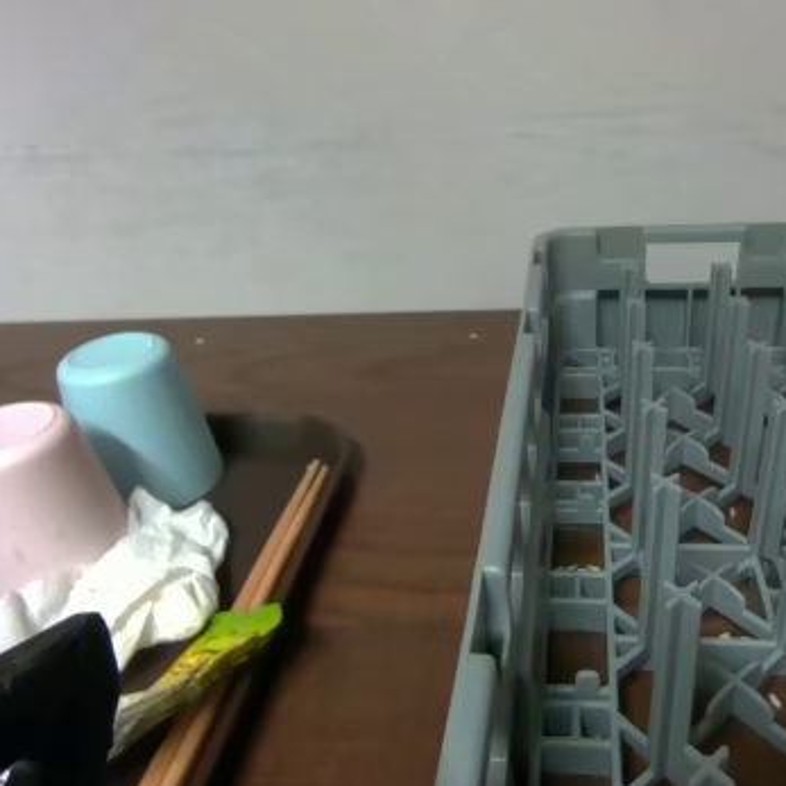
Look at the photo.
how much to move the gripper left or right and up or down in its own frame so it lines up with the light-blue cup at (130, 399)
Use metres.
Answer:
0.188 left / 0.080 down
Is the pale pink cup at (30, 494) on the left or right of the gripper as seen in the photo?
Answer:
left
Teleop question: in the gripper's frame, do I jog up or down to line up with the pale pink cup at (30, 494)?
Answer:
down
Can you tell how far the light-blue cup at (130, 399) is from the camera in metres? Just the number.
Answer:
0.370
